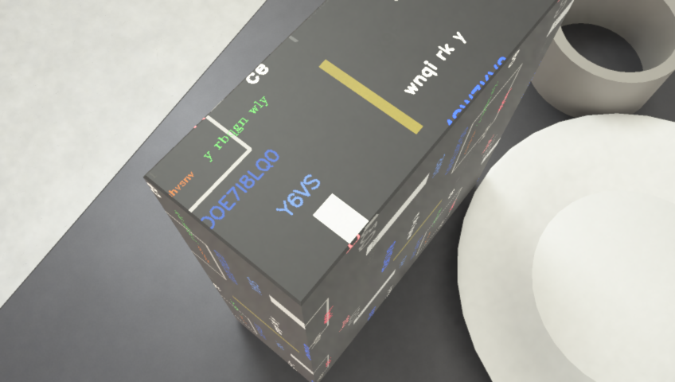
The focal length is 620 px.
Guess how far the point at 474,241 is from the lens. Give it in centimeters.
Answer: 37.2 cm.
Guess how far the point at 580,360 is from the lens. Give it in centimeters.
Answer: 35.7 cm.
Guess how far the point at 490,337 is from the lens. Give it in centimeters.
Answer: 35.0 cm.
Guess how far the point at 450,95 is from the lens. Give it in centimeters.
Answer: 19.4 cm.
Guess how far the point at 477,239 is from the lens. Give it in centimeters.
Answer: 37.2 cm.
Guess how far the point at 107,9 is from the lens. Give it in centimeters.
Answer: 133.1 cm.
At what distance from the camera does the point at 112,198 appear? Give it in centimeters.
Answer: 39.8 cm.
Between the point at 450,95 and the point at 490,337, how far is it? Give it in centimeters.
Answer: 19.9 cm.
